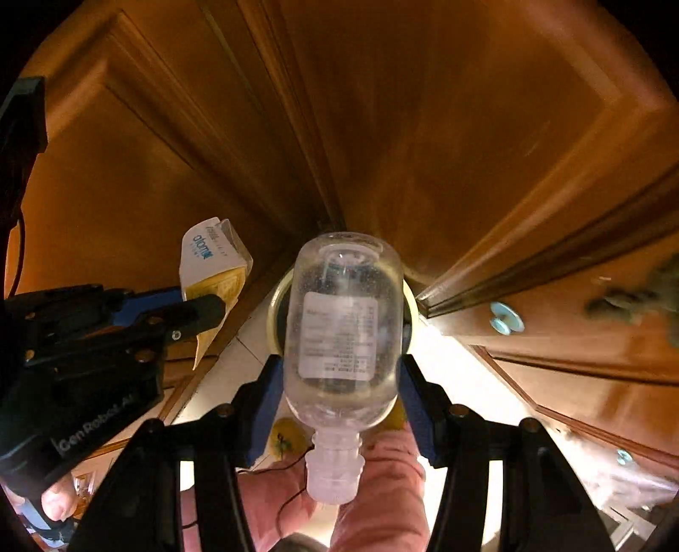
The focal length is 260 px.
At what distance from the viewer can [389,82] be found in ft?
0.334

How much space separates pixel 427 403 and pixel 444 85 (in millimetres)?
130

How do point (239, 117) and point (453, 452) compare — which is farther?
point (239, 117)

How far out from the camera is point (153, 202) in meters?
0.209

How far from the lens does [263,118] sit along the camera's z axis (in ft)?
0.796

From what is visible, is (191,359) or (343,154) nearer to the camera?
(343,154)

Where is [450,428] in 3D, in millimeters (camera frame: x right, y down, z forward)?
(35, 43, 69)

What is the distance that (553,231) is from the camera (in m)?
0.096

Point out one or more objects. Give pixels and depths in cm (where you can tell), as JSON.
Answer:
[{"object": "pale round knob", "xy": [505, 319], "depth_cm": 19.0}, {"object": "carton", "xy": [212, 263]}]

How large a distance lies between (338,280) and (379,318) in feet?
0.080

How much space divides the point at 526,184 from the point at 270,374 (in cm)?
14.5

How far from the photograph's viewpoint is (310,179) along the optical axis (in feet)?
1.167

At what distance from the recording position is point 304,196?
0.452 meters

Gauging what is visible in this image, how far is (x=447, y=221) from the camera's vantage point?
0.182 meters

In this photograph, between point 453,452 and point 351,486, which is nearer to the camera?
point 453,452

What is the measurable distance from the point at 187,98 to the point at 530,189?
0.265 m

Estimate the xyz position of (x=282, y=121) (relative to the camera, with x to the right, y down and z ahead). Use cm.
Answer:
(-6.2, -18.4, 23.3)

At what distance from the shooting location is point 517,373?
14.43 inches
